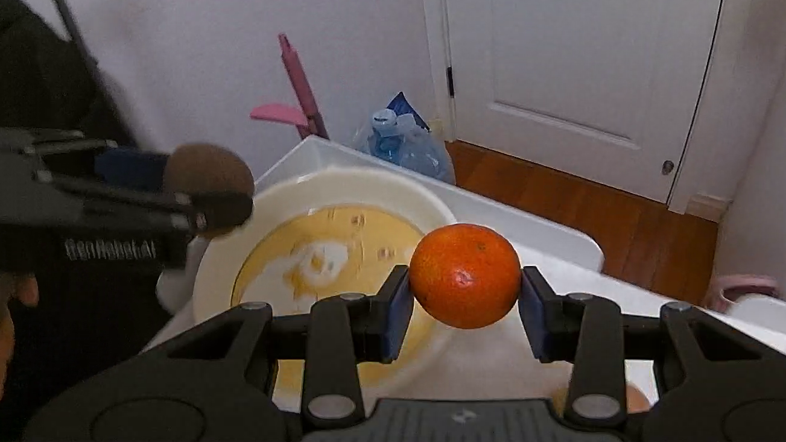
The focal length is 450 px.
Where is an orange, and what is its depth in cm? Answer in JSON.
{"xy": [464, 268], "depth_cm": 12.3}
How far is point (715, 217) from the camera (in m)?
1.254
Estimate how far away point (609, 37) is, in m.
1.089
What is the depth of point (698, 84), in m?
1.034
